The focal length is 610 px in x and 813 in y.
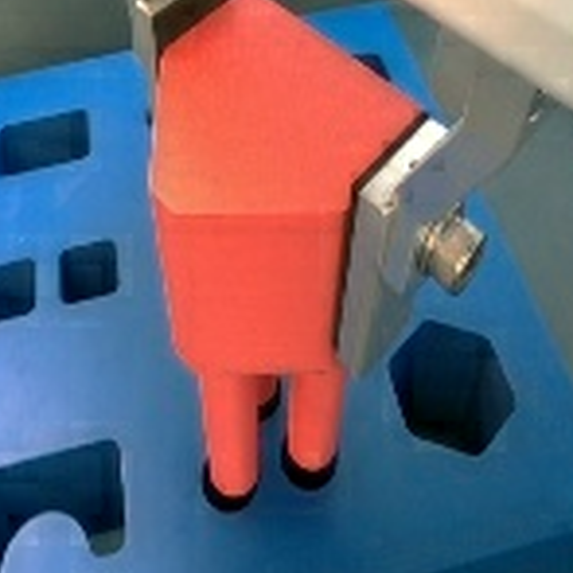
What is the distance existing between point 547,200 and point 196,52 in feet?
0.835

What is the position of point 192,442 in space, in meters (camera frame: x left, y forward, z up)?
(0.031, 0.200, -0.039)

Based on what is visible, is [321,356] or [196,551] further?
[196,551]

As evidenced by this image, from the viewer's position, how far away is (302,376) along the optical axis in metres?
0.159

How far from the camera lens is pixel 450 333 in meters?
0.229

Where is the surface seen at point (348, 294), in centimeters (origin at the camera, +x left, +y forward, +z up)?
(-1.2, 12.2, -0.1)

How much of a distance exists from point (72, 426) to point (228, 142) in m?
0.116

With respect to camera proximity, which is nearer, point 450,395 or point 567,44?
point 567,44

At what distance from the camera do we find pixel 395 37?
322mm

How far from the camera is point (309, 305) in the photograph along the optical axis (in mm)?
127

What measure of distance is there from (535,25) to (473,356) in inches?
6.68

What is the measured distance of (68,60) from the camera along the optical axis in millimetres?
395

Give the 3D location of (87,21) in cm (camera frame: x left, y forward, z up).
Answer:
(12.6, 38.8, 12.6)

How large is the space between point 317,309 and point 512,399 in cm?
11.5

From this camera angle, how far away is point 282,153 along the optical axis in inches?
4.72

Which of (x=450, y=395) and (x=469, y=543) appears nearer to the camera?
(x=469, y=543)

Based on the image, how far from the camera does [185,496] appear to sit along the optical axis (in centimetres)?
19.0

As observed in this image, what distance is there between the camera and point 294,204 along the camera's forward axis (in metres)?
0.113

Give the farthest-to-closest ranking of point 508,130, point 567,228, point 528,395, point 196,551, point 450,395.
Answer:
1. point 567,228
2. point 450,395
3. point 528,395
4. point 196,551
5. point 508,130

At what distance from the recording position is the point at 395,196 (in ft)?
0.356

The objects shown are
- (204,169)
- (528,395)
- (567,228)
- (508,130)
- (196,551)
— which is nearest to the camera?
(508,130)

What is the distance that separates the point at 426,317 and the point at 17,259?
0.162 m

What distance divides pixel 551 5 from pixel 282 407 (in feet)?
0.496
